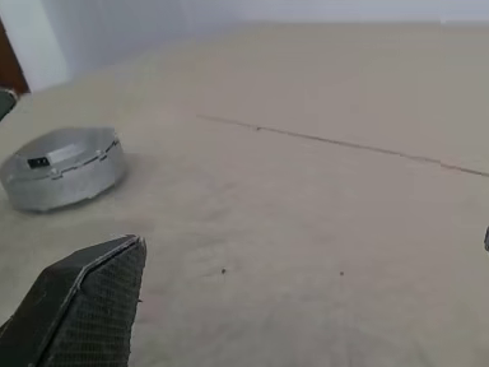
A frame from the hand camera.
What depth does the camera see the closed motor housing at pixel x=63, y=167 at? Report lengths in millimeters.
Roughly 348 mm.

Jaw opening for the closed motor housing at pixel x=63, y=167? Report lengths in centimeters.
Just about 8.6 cm.

